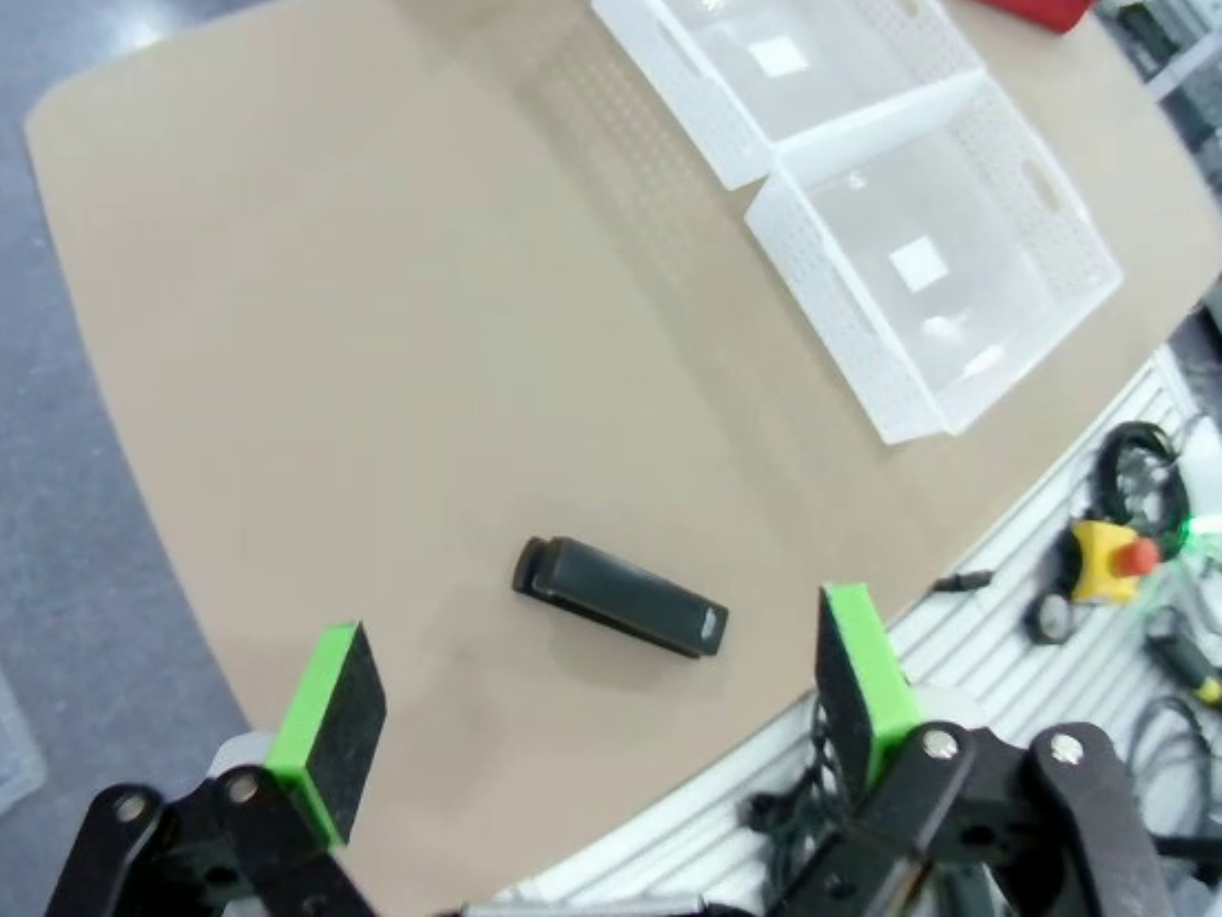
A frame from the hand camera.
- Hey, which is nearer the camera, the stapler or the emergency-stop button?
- The stapler
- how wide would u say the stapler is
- Roughly 3.5cm
